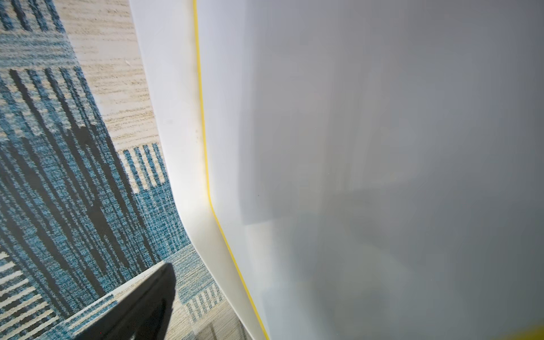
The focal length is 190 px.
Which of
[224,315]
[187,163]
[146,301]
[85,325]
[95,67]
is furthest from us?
[224,315]

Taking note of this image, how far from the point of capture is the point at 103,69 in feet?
0.860

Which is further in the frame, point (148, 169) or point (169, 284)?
point (148, 169)

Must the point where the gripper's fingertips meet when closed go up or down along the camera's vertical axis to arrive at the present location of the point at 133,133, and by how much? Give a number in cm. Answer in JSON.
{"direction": "up", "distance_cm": 10.1}

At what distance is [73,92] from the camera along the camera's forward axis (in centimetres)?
24.8

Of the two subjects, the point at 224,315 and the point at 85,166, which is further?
the point at 224,315

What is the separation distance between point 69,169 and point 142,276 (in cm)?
21.5

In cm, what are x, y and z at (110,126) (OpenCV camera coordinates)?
(-23.3, -5.7, 28.1)

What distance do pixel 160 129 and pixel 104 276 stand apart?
0.291m

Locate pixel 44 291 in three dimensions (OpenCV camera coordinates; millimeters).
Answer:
(-319, 164, 271)

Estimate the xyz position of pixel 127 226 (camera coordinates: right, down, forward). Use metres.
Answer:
(-0.241, 0.093, 0.324)

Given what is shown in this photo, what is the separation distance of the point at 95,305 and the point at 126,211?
0.154m

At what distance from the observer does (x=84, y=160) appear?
0.270 m

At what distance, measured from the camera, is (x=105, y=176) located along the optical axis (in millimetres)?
290

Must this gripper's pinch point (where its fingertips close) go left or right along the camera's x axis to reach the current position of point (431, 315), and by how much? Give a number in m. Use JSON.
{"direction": "right", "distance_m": 0.087}

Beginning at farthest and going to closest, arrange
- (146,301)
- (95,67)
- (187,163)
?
(95,67), (187,163), (146,301)

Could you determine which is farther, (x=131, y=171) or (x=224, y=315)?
(x=224, y=315)

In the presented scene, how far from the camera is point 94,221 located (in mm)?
293

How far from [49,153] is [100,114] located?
0.242ft

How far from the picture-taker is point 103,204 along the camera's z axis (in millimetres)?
296

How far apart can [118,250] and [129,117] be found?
8.18 inches

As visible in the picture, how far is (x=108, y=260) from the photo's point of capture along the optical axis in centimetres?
31.6

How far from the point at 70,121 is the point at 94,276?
0.751 feet

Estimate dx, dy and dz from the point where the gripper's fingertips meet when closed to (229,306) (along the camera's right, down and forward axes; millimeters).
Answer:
(-110, 302, 427)

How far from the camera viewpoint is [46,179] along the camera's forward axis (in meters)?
0.250

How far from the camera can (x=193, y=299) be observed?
0.444m

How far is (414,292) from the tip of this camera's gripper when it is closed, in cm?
9.2
